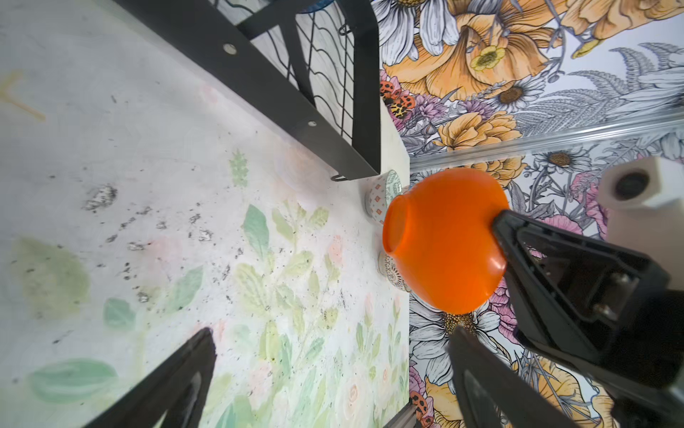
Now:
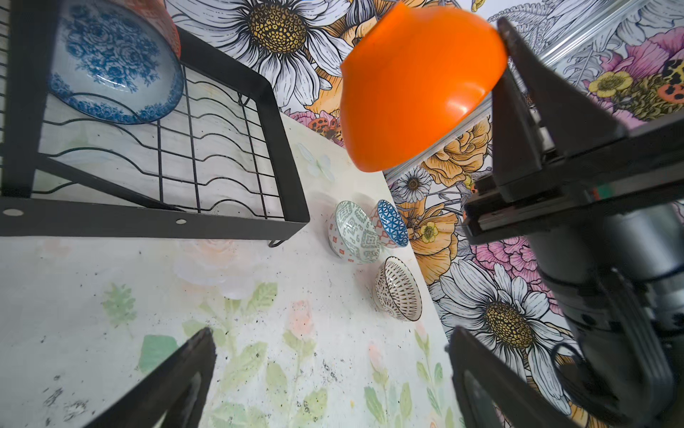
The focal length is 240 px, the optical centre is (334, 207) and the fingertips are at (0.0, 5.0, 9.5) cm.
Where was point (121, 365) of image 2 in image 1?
[233, 219]
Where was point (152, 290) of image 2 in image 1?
[259, 169]
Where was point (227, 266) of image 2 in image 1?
[304, 178]
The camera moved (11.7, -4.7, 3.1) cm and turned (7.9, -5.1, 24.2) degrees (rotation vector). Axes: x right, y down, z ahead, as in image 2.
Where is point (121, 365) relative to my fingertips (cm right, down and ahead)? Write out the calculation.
Same point in image 1: (233, 219)
Lens distortion: small
With the camera's turn undone = (233, 219) rotated by (-7.9, 5.1, -24.2) degrees = (275, 287)
Shift in x = 275 - 121 = 154 px
Pixels from centre = 275 - 334 = -59 px
Depth = (focal length × move right - pixels from centre × move ahead) / shift = (240 × 11.7 - (-59) × 3.1) / 154 = (2808 - (-182.9)) / 154 = 2990.9 / 154 = 19.4 cm
Right of the camera ≈ -17.2 cm
Down from the camera ≈ 12.0 cm
Offset = (right, down, depth) - fingertips = (-17.2, 12.0, 19.4) - (0.0, 5.0, 9.5) = (-17.2, 7.0, 9.9) cm
Between the fingers? no
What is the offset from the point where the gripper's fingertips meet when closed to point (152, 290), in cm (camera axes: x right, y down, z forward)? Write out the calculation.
Same point in image 1: (259, 169)
Lens distortion: small
With the camera's turn undone = (259, 169) rotated by (-7.9, 5.1, -24.2) degrees = (280, 231)
Shift in x = 280 - 152 = 128 px
Pixels from centre = 280 - 334 = -54 px
Depth = (focal length × move right - pixels from centre × move ahead) / shift = (240 × 11.7 - (-54) × 3.1) / 128 = (2808 - (-167.4)) / 128 = 2975.4 / 128 = 23.2 cm
Right of the camera ≈ -17.6 cm
Down from the camera ≈ 7.6 cm
Offset = (right, down, depth) - fingertips = (-17.6, 7.6, 23.2) - (0.0, 5.0, 9.5) = (-17.6, 2.6, 13.7) cm
Between the fingers? no
